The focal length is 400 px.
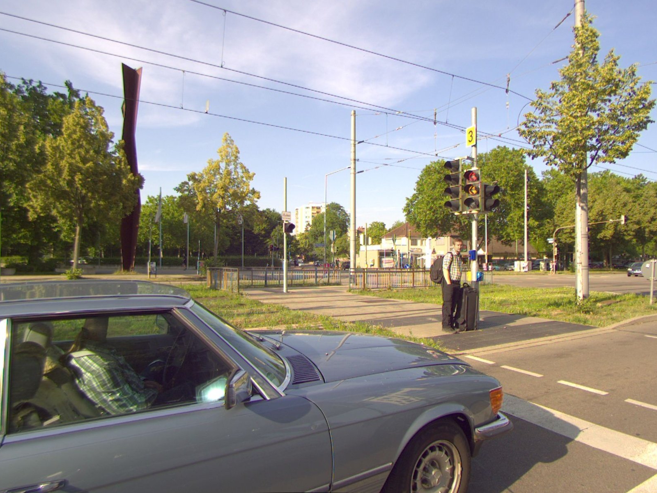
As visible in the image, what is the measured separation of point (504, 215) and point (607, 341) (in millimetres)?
48942

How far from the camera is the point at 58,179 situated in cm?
2777

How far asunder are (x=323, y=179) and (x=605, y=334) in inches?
1264

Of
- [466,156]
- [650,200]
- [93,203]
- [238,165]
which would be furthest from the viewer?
[650,200]

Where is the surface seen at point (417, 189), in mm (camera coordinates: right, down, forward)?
(12795, -7894, 59321)

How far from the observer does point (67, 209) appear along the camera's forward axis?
1115 inches

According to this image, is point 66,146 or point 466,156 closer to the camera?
point 466,156

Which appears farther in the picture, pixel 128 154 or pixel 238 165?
pixel 128 154

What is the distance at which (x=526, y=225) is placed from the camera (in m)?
58.2

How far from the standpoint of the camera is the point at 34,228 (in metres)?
32.3

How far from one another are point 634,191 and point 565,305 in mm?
74883

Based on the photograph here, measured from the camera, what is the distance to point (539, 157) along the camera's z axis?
10841 millimetres

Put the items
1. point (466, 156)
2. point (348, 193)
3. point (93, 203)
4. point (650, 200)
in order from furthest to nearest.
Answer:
point (650, 200), point (93, 203), point (348, 193), point (466, 156)

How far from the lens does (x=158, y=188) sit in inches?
1987

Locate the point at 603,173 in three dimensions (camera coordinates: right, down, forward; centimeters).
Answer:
(4650, -1191, 7136)

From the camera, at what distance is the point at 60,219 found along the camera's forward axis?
25999 millimetres

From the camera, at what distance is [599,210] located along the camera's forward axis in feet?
177

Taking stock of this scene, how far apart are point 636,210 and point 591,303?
58.0 metres

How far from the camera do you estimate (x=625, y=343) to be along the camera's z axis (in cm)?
692

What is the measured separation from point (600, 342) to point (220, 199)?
25467 mm

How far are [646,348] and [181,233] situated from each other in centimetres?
6036

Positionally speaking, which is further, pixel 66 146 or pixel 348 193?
pixel 66 146

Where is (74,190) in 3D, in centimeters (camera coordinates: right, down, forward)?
(-1817, -384, 2795)
